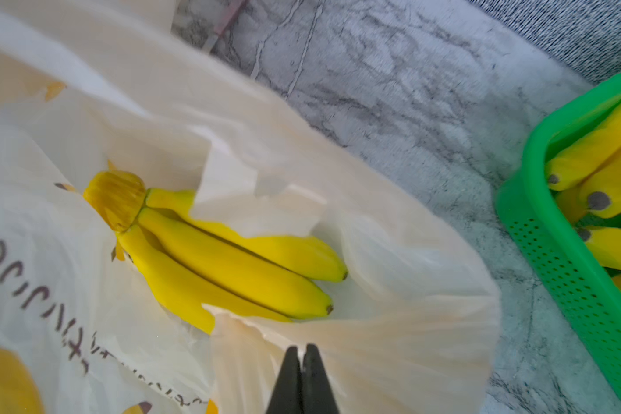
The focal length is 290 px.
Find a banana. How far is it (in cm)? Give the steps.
Location: (270, 286)
Endpoints: (140, 226), (329, 313)
Span in pixels = √((329 − 140)² + (313 − 226)²) = 208 px
Actual span ≈ 15.6 cm
Depth = focal length × actual span ÷ span in pixels = 290 × 15.6 ÷ 208 = 21.8 cm
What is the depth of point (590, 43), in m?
0.383
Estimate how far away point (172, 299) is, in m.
0.218
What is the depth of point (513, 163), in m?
0.358
